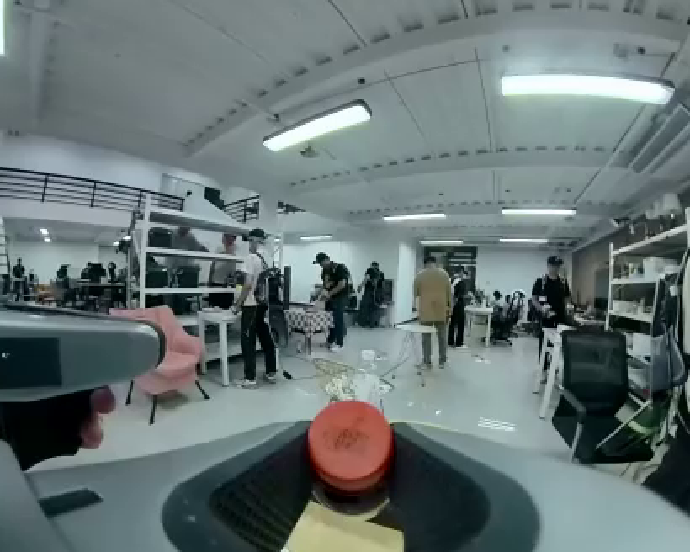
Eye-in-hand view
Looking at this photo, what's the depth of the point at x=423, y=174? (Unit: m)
3.32 m

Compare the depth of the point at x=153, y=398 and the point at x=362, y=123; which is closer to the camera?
the point at x=153, y=398

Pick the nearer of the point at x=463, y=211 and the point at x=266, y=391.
the point at x=266, y=391

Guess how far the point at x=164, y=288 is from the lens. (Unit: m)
2.43 m

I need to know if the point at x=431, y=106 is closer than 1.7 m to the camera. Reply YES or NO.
NO

